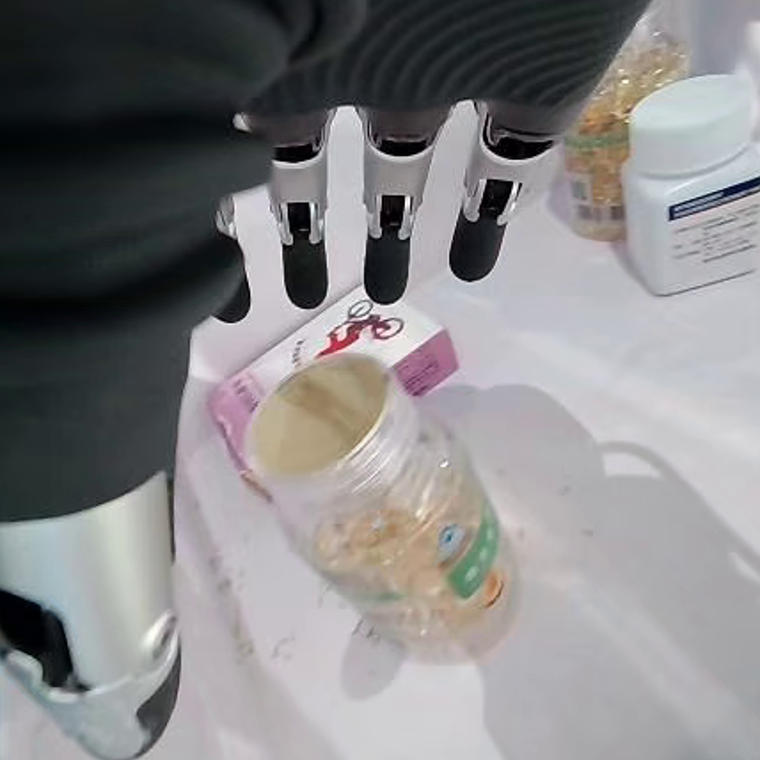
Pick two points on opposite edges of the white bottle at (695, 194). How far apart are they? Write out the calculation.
Real size ≈ 7.5 cm
Endpoints: (687, 80), (703, 284)
Size in pixels = sqrt((703 - 687)^2 + (284 - 80)^2) = 205 px
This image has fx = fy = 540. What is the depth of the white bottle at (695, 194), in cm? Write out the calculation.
Depth = focal length * real size / size in pixels = 540 * 7.5 / 205 = 19.8 cm
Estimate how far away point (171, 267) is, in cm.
5.6
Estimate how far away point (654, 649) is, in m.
0.151
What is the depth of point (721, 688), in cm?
13.9
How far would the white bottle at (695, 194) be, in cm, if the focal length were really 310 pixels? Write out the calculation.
Depth = focal length * real size / size in pixels = 310 * 7.5 / 205 = 11.3 cm
